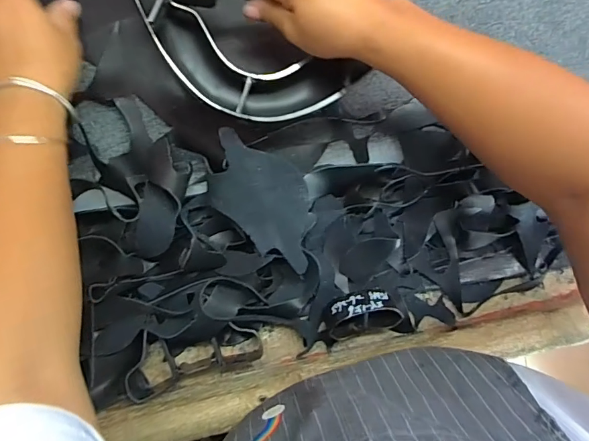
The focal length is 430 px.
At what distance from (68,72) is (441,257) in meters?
0.410

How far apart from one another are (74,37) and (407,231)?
0.372 meters

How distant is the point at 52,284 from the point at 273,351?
0.231 metres

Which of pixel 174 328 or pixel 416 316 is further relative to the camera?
pixel 416 316

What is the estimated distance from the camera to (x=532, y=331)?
1.524 feet

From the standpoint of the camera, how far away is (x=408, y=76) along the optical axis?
0.330m

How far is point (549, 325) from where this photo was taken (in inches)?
18.35

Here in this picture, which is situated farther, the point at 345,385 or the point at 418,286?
the point at 418,286

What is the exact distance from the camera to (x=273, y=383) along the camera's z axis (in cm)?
42.6

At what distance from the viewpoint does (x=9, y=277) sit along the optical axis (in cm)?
28.8

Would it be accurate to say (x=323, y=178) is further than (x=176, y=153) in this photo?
Yes

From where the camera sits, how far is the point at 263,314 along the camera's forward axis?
16.93 inches

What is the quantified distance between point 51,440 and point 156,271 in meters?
0.211

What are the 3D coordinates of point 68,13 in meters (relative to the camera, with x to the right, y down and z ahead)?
(-0.198, -0.181, 0.375)

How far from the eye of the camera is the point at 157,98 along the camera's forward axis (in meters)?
0.428

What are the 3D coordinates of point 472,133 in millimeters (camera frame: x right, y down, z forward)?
(138, -68, 331)

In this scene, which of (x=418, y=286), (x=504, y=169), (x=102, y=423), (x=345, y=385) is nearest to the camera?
(x=345, y=385)

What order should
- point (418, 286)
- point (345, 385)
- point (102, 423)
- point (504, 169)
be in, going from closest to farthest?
point (345, 385)
point (504, 169)
point (102, 423)
point (418, 286)

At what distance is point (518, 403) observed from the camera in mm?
253

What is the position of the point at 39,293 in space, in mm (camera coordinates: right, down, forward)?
(-179, 51, 301)

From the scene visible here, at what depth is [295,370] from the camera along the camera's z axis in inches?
17.17

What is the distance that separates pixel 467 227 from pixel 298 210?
0.657 feet

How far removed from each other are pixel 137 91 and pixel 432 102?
281 mm
